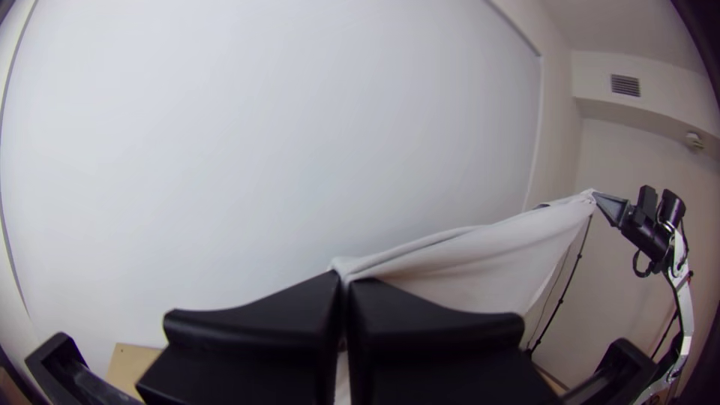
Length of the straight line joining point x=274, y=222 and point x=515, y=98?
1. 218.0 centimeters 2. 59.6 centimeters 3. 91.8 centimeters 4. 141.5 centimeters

3

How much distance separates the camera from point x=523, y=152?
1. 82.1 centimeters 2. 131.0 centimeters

1

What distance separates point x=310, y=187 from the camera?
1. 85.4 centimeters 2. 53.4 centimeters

2

